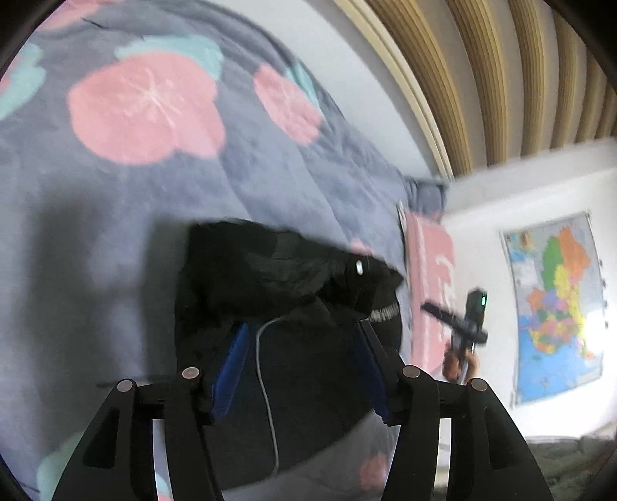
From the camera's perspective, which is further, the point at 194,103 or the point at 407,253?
the point at 407,253

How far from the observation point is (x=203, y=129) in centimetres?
27.5

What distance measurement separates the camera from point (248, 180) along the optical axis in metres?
0.336

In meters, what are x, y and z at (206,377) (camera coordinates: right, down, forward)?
(-0.036, 0.042, 0.074)

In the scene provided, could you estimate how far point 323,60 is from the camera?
45.9 cm

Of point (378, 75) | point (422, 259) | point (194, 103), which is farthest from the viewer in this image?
point (422, 259)

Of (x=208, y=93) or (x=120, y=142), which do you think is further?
(x=208, y=93)

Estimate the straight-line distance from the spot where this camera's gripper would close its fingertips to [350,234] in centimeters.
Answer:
46.2

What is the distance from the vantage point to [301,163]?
46.1cm

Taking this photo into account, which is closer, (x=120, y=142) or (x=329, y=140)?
(x=120, y=142)

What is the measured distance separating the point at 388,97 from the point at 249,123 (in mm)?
496

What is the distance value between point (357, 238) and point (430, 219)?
55.7cm

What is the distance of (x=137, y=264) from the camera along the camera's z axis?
0.638 ft

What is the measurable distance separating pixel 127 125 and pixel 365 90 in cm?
64.2

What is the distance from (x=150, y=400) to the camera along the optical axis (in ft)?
0.199

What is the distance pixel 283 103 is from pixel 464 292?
1.150 m

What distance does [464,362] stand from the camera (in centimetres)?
39.6

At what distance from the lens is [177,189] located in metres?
0.241

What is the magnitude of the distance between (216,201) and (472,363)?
1.888 ft

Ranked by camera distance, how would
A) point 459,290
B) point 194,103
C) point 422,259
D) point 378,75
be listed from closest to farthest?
point 194,103 → point 378,75 → point 422,259 → point 459,290

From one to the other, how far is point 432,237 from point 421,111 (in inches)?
19.47

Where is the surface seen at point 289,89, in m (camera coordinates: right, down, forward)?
(-0.035, -0.402, 0.443)

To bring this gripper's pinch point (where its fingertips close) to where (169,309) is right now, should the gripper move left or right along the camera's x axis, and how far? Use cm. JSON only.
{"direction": "left", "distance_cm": 13.8}

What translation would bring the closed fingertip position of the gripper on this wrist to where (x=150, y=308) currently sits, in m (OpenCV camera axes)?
(-0.153, 0.011, 0.066)

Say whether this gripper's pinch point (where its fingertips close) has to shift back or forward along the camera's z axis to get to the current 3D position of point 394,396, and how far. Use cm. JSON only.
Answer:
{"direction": "back", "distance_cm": 6.1}

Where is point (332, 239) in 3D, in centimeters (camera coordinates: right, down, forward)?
(6.0, -4.8, 50.0)

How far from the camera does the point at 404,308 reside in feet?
2.565
